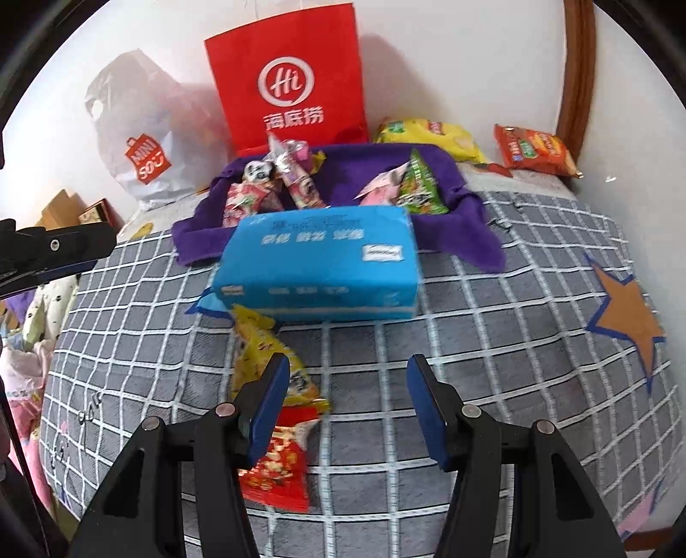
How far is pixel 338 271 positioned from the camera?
17.6 cm

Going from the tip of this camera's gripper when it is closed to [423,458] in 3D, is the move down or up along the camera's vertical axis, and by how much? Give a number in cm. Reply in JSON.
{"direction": "down", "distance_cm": 7.0}

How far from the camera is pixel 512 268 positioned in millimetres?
230

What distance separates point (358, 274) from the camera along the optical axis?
0.174m

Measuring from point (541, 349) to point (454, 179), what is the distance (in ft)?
0.712

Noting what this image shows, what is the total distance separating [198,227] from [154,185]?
0.228 m

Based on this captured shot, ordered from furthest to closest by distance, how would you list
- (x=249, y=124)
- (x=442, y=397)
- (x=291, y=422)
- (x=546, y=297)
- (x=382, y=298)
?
(x=249, y=124)
(x=546, y=297)
(x=382, y=298)
(x=291, y=422)
(x=442, y=397)

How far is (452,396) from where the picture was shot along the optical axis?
7.8cm

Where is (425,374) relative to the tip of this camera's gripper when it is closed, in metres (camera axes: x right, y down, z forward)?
(0.027, -0.006, -0.039)

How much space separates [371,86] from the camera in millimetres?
381

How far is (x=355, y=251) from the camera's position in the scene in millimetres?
183

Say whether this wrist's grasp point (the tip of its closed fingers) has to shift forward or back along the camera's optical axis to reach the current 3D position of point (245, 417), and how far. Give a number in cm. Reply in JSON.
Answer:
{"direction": "back", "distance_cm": 6.1}

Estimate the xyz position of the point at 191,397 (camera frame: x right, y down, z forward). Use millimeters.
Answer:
(-130, 87, 179)

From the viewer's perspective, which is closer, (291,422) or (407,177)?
(291,422)

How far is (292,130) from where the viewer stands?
35.5cm

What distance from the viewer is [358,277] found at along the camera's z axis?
17.3 cm

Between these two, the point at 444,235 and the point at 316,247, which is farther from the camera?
the point at 444,235

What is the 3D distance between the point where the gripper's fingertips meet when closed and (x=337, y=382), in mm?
62

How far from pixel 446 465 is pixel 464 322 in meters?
0.158

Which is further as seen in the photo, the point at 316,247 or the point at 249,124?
the point at 249,124

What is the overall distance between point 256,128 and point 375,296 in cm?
35.9

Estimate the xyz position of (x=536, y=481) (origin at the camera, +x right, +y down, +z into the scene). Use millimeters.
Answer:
(48, 48, 41)

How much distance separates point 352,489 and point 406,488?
0.034 m

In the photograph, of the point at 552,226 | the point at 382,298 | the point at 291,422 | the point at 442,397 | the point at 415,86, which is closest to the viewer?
the point at 442,397

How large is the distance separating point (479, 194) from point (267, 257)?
0.282m

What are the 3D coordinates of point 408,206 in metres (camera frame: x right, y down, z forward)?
(0.064, -0.092, 0.268)

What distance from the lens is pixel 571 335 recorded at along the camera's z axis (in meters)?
0.176
